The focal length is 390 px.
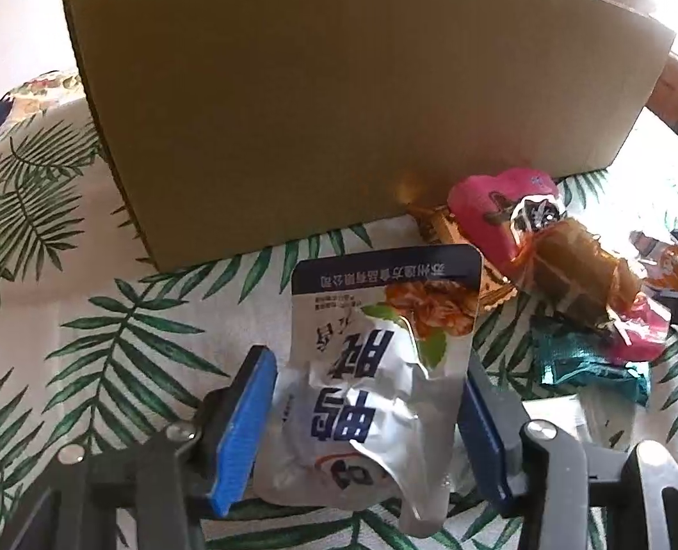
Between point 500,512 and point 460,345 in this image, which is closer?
point 500,512

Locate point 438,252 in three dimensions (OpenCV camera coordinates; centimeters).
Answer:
(2.7, -0.6, 10.4)

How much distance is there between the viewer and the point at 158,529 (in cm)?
5.1

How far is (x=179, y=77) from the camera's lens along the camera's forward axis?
9.4 centimetres

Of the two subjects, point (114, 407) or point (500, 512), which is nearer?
point (500, 512)

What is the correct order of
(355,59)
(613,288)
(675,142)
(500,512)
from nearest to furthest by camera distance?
(500,512) → (355,59) → (613,288) → (675,142)

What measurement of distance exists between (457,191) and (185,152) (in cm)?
10.7

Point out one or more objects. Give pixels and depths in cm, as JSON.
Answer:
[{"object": "leaf-print bedspread", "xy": [111, 341], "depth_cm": 13.9}, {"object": "crumpled silver snack pouch", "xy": [374, 373], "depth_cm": 10.1}, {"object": "open cardboard box", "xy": [355, 98], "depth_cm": 12.2}]

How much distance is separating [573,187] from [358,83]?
0.175 meters

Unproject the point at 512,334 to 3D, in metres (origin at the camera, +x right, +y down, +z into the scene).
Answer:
(0.072, 0.026, 0.152)

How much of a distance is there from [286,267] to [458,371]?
0.092 meters

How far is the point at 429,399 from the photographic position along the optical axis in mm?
96

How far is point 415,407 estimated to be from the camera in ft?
0.315

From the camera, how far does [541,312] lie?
159 mm

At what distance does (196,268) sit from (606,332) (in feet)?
0.572

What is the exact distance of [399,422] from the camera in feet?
0.307

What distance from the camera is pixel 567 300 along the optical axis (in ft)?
0.482

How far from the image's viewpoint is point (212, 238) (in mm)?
153
